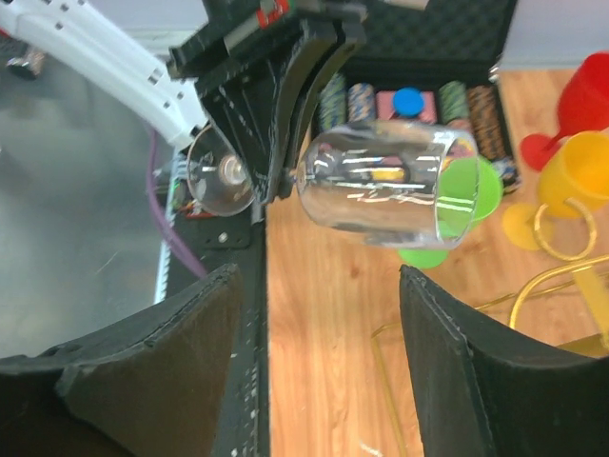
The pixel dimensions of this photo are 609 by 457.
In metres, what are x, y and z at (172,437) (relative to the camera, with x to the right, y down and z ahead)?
(-0.029, 0.046, 0.092)

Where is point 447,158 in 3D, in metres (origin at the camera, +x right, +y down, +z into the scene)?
(0.065, -0.032, 0.180)

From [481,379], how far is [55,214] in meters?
0.642

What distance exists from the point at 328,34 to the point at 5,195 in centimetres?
59.0

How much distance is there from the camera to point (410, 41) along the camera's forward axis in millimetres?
619

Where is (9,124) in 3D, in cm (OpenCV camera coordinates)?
(-44.6, -15.9, 64.9)

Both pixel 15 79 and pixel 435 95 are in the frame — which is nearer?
pixel 435 95

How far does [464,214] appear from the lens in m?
0.202

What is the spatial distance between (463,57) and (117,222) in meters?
0.576

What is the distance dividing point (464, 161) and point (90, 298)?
50.3cm

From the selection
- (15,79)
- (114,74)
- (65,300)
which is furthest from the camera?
(15,79)

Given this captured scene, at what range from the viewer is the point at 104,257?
558 mm

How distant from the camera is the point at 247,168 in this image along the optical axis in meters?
0.275

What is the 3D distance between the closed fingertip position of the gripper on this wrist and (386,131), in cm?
8.6

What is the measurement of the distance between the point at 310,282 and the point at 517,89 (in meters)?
0.480

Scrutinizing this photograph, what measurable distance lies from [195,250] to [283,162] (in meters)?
0.332

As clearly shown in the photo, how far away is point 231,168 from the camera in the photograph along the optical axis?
0.463 metres

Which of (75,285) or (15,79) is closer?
(75,285)

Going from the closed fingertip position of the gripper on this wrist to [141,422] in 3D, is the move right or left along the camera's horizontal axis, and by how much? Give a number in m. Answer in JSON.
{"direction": "left", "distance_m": 0.036}

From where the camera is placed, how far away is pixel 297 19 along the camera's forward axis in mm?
189

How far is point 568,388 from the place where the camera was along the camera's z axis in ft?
0.139

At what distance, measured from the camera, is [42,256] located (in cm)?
56.2

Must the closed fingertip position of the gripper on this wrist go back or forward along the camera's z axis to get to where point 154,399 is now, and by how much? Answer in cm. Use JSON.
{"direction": "back", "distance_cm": 6.6}

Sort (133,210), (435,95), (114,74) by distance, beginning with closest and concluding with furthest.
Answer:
(114,74) < (133,210) < (435,95)

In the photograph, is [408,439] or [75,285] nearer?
[408,439]

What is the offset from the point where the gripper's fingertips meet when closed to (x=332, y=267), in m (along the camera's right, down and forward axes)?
(0.033, 0.034, 0.396)

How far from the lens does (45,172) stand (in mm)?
613
